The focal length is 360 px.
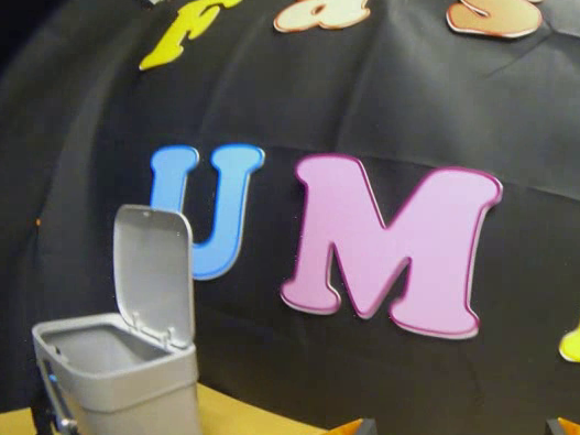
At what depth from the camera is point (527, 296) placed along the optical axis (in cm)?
47.8

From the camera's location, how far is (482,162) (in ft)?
1.760

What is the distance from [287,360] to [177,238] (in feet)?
1.320

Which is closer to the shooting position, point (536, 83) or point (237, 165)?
point (536, 83)

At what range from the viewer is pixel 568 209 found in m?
0.458

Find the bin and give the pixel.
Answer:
(124, 387)

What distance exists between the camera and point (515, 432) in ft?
1.550

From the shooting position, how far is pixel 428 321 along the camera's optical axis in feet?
1.820

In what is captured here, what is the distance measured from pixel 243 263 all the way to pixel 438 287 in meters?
0.399

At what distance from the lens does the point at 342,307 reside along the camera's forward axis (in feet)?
2.080

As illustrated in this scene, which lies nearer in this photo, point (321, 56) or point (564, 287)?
point (564, 287)

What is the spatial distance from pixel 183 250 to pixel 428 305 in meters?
0.417

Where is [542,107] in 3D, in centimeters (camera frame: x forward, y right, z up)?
(50.8, 43.0, 26.0)

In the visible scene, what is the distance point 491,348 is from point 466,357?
5.1cm

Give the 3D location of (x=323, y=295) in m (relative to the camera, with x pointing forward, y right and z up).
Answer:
(0.652, 0.059, -0.165)

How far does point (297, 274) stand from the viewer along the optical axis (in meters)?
0.678

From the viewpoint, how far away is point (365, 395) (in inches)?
24.45
